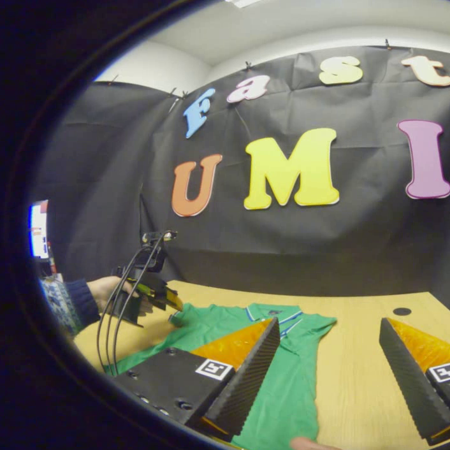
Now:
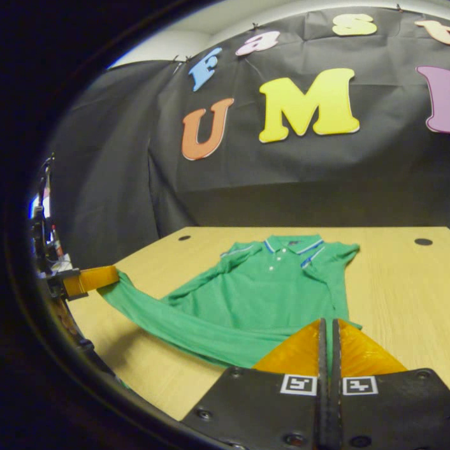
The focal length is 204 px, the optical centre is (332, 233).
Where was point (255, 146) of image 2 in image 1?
[240, 213]
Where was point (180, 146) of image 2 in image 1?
[170, 199]
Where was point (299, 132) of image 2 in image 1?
[282, 201]
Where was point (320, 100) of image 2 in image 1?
[302, 166]
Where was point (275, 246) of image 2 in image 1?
[255, 315]
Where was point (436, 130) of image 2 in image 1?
[416, 197]
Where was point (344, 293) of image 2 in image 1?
[314, 366]
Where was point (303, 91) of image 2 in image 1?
[286, 155]
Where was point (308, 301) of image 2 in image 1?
[278, 370]
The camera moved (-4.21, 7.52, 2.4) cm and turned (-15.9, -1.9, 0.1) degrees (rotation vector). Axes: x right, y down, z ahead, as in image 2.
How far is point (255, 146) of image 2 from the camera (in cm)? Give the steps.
In image 1: (240, 213)
Lens distortion: too large to triangulate
Depth ≈ 62.6 cm
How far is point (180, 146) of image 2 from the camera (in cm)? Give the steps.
In image 1: (170, 199)
Lens distortion: too large to triangulate
Depth ≈ 67.7 cm
